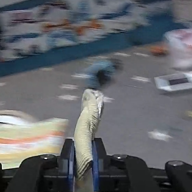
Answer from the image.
Which is the far one, pixel <133, 144> or pixel <21, 70>?
Pixel <21, 70>
Work out how far pixel <57, 26> is from the camera's viewpoint.
190.9 centimeters
Depth to pixel <9, 101>, please.
55.7 centimeters
Which of pixel <191, 61> or pixel <13, 131> is the shorter distance from the camera?
Pixel <13, 131>
